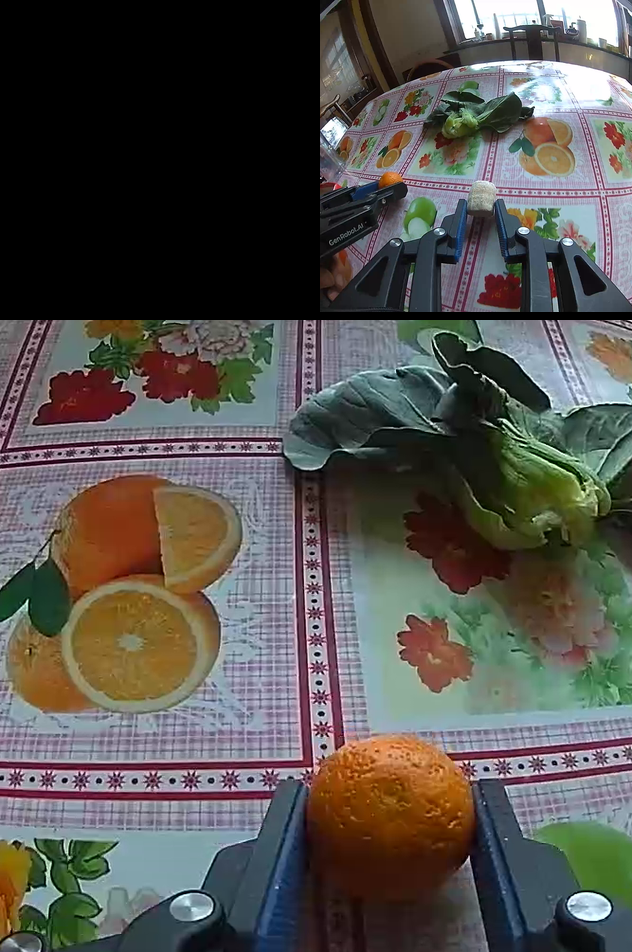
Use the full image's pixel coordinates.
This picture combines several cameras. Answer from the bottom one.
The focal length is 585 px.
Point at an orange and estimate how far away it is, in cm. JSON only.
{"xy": [391, 816], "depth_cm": 10.2}
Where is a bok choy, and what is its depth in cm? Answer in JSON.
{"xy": [517, 471], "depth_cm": 17.0}
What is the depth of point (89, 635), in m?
0.149
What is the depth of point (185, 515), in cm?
17.7
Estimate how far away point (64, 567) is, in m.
0.160
